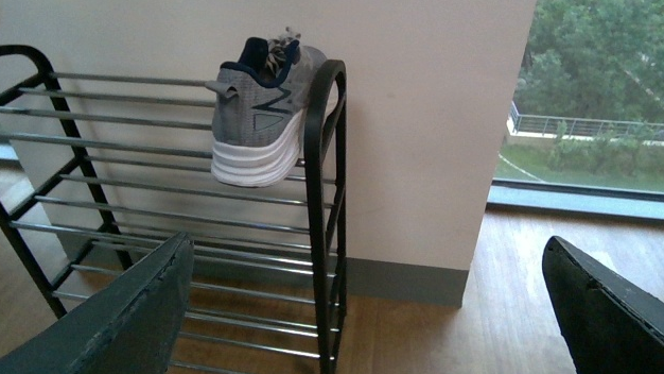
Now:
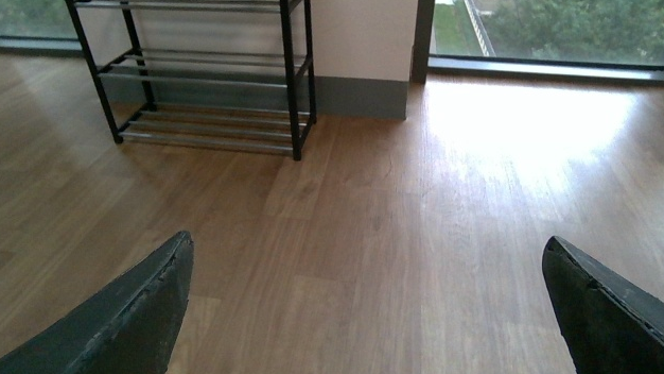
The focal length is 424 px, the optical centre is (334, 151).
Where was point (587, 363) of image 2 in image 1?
on the gripper
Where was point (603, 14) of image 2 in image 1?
[601, 14]
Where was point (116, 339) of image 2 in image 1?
on the gripper
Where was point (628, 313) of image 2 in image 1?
on the gripper
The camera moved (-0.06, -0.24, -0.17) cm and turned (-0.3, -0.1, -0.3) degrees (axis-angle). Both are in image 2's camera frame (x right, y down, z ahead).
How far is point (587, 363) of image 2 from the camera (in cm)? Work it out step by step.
Match in image 1: it moves with the camera, so can't triangulate
Estimated depth ~ 8.3 cm
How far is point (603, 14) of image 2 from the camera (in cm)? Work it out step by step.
Match in image 1: (601, 14)
Lens distortion: small
Without the rotation = (601, 14) rotated by (0.3, 0.1, 0.3) degrees = (603, 13)
Disparity in y = 13 - 14 = -1 px, too small to triangulate
Estimated depth ~ 124.0 cm
